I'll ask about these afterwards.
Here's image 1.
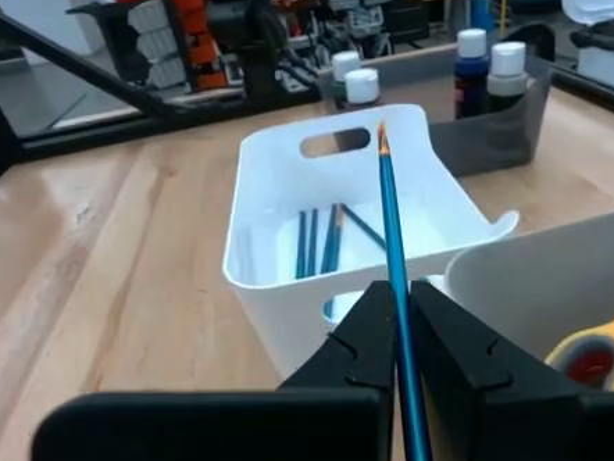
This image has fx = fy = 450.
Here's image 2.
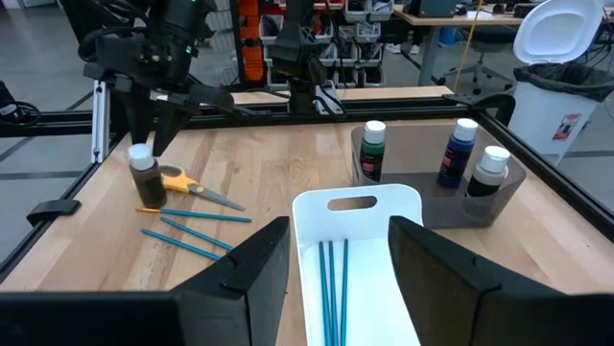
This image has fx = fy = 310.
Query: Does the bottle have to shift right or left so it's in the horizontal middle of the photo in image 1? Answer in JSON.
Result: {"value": "left"}
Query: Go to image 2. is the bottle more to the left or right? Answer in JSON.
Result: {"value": "left"}
